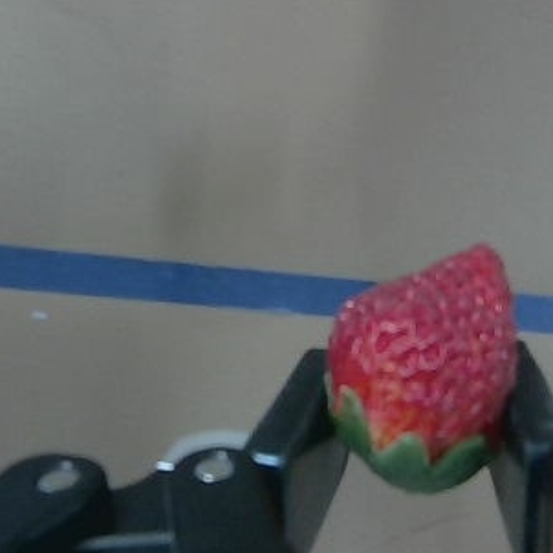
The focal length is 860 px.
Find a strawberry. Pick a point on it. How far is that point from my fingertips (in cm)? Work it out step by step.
Where the fingertips would meet: pixel (410, 397), depth ≈ 15.9 cm
Strawberry: pixel (420, 376), depth ≈ 12.8 cm
Ahead = object depth - fingertip depth = 12.8 - 15.9 = -3.1 cm
Right of the fingertips ≈ -0.1 cm
Down from the fingertips ≈ -1.1 cm
Distance = √(ahead² + right² + down²) = √((-3.1)² + (-0.1)² + (-1.1)²) = 3.3 cm
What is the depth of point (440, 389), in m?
0.128
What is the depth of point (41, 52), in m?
0.169
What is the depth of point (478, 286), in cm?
14.2
